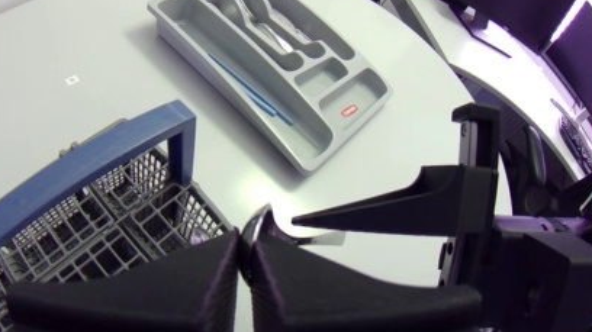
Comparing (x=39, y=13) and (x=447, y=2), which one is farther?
(x=447, y=2)

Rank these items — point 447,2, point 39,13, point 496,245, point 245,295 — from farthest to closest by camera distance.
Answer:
point 447,2 → point 39,13 → point 245,295 → point 496,245

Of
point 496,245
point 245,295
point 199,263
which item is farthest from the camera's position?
point 245,295

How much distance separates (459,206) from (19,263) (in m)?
0.272

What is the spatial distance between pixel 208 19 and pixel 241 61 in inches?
3.70

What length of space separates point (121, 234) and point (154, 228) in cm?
2.7

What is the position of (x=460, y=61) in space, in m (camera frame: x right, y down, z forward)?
(0.525, -0.313, 0.902)

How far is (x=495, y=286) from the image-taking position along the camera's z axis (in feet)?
0.412

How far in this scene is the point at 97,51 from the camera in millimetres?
414

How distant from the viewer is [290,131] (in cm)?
47.3

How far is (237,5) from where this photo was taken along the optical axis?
20.37 inches

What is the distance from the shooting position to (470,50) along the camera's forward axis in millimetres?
1006

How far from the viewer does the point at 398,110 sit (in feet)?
2.002

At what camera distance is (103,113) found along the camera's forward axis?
0.370 meters

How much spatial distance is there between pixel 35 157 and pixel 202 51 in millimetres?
262

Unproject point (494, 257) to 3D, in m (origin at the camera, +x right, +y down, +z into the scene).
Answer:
(0.093, 0.042, 0.129)

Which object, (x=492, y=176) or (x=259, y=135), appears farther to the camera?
(x=259, y=135)

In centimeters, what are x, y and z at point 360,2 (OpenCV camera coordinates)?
(19.3, -44.8, 82.2)

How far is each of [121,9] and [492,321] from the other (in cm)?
64.0

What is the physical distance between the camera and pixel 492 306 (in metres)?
0.125

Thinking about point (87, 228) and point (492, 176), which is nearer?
point (492, 176)

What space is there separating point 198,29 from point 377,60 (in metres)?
0.386

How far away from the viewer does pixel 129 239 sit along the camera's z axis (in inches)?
8.12
